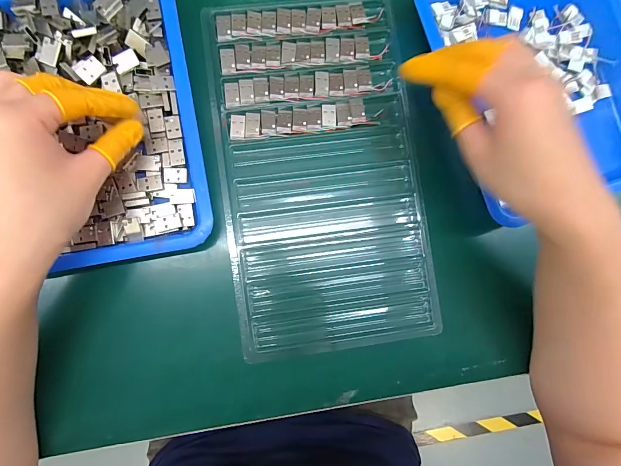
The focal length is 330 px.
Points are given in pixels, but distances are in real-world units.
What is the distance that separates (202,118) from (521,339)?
1.072ft

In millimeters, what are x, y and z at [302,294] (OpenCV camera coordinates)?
(-7, 53, 279)

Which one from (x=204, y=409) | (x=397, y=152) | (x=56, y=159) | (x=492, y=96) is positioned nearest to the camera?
(x=56, y=159)

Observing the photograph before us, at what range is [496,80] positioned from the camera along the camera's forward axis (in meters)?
0.207

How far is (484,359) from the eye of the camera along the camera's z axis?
0.287 meters

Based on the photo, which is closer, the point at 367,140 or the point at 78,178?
the point at 78,178

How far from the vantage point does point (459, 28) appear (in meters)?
0.300

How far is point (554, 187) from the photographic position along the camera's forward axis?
0.690 ft

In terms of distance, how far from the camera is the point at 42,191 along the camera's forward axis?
18.0cm

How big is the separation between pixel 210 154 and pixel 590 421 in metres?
0.362

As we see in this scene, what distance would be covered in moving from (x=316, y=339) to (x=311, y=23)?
26.5 cm

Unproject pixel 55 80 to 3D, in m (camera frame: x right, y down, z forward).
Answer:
(-0.160, -0.095, 0.206)

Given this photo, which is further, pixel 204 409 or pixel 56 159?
pixel 204 409

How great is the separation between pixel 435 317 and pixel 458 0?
0.277 metres

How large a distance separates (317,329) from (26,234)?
20.7 centimetres

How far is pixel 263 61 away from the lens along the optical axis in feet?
0.920

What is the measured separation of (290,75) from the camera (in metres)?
0.284

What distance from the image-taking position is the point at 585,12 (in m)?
0.320

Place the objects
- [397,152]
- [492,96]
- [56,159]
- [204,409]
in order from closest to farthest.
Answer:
1. [56,159]
2. [492,96]
3. [204,409]
4. [397,152]

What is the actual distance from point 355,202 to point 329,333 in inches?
4.44

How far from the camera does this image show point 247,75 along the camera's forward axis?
0.279 meters

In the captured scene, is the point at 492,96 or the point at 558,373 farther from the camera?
the point at 558,373

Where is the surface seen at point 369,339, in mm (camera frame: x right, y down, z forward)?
(49, 91, 280)
